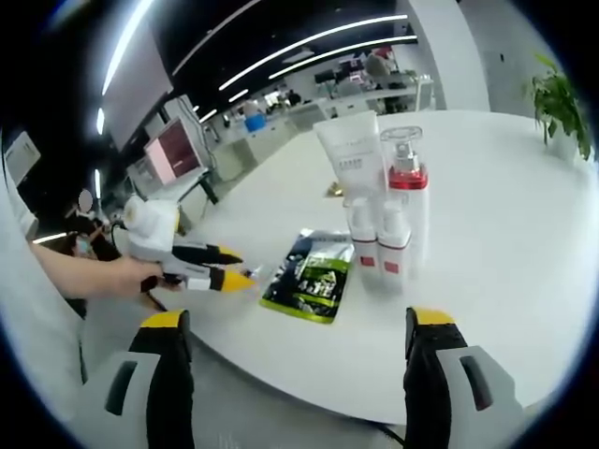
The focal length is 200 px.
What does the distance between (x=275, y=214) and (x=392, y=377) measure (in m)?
0.40

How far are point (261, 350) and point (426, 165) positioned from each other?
486 millimetres

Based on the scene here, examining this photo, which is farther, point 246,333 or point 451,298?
point 246,333

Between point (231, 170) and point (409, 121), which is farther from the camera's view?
point (231, 170)

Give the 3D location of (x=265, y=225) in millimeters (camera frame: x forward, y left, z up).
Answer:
(441, 70, -1)

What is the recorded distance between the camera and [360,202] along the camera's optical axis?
0.551 feet

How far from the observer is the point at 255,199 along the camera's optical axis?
58.5cm

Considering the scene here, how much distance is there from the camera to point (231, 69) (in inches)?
135.93

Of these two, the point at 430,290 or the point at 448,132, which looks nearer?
the point at 430,290

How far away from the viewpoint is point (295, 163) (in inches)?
28.25

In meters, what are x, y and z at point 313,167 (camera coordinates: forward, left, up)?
(0.607, -0.052, 0.182)

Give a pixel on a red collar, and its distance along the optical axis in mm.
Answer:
[408,178], 150 mm

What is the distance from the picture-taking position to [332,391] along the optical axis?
143 millimetres

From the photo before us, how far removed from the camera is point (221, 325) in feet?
0.86

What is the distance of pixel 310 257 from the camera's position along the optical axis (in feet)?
0.99

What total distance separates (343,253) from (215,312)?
0.745 feet

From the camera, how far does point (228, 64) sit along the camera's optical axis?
10.794 feet

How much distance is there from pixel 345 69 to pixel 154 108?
4729 millimetres
